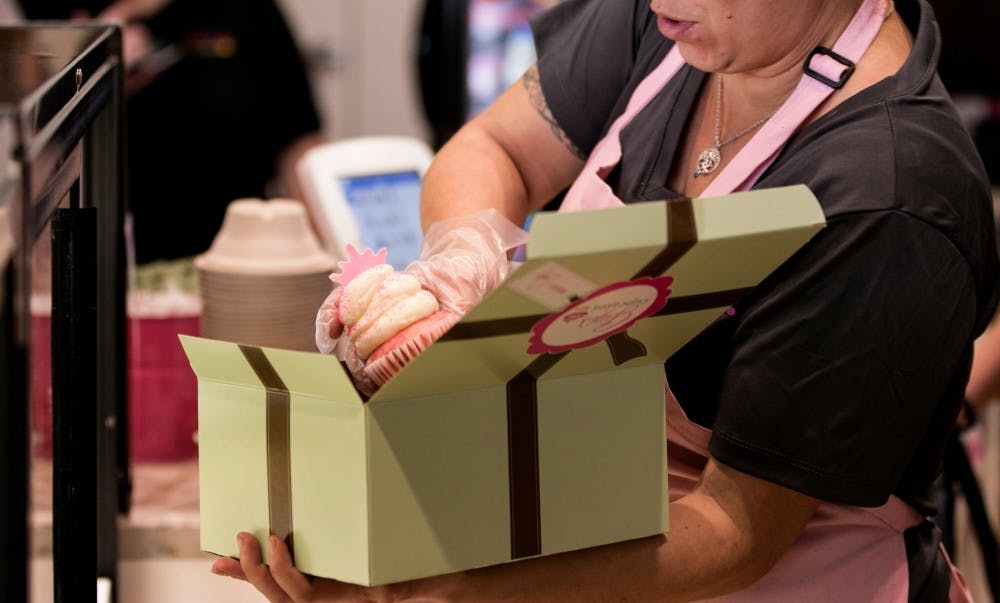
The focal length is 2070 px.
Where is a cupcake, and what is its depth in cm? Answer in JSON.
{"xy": [382, 316], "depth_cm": 127.7}
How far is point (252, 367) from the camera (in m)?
1.249
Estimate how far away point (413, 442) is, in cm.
123.5
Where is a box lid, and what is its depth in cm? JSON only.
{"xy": [606, 265], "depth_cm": 117.2}
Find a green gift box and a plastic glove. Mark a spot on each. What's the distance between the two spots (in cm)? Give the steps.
Green gift box: at (491, 401), depth ≈ 126.1 cm
Plastic glove: at (466, 258), depth ≈ 135.5 cm
Difference across the image ≈ 9.1 cm
Depth difference = 135.5 − 126.1 = 9.4 cm
Total distance = √(difference across the image² + depth difference²) = √(9.1² + 9.4²) = 13.1 cm
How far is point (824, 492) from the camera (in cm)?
140.5
